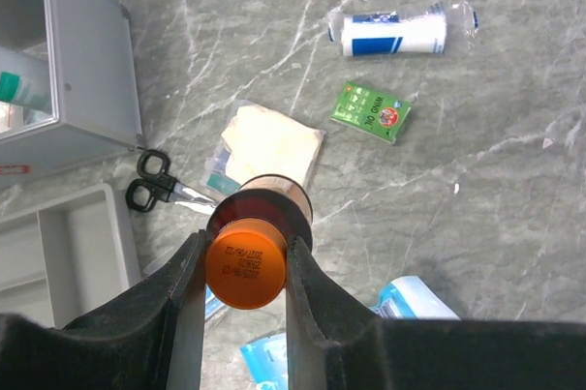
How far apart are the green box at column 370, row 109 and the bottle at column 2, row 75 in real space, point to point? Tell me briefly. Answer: Straight line: 11.6 inches.
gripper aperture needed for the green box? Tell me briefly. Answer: Something like 1.4 inches.
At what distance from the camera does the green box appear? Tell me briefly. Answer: Maybe 13.5 inches.
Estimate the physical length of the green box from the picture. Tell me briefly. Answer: Best guess, 2.2 inches.
